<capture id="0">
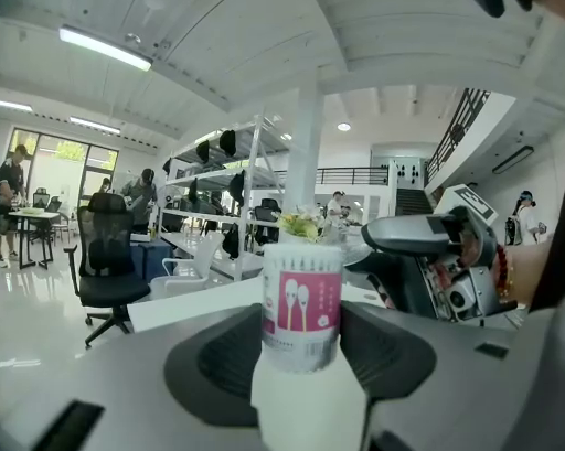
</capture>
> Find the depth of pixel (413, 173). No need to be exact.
21 feet
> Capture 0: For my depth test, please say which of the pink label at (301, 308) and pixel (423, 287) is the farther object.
pixel (423, 287)
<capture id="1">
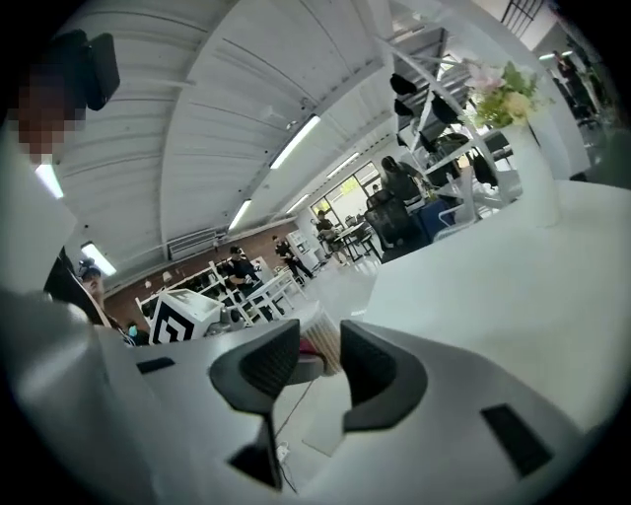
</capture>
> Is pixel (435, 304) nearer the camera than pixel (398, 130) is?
yep
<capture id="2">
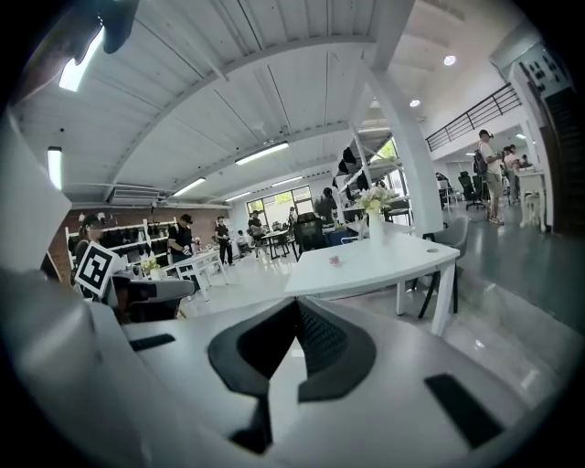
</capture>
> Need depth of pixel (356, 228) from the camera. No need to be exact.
8 feet
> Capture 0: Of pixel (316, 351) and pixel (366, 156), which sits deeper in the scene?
pixel (366, 156)
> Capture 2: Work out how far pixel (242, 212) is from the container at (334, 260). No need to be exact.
14 feet
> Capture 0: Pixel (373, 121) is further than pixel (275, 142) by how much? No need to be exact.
14 feet
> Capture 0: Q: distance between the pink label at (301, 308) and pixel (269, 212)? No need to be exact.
9 feet
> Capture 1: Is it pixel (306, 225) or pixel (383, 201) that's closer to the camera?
pixel (383, 201)
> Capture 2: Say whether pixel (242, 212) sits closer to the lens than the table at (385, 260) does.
nope
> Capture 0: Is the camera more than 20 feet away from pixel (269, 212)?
nope
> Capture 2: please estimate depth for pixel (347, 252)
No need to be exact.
3 feet
